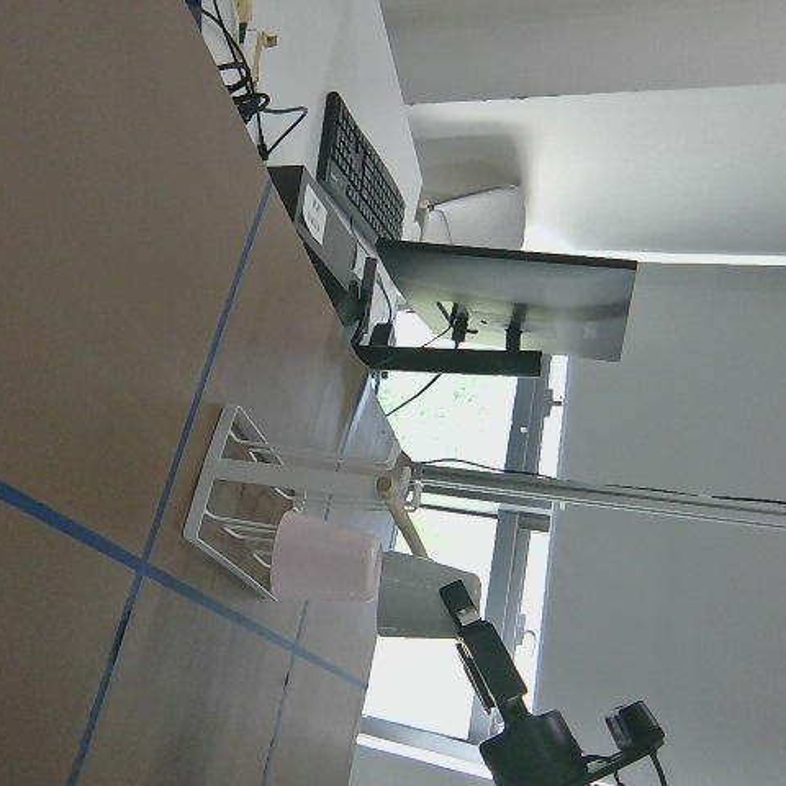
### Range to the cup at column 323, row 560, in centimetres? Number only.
63.5

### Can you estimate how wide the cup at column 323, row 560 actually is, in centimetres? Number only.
6.4

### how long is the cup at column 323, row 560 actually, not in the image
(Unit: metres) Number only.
0.090

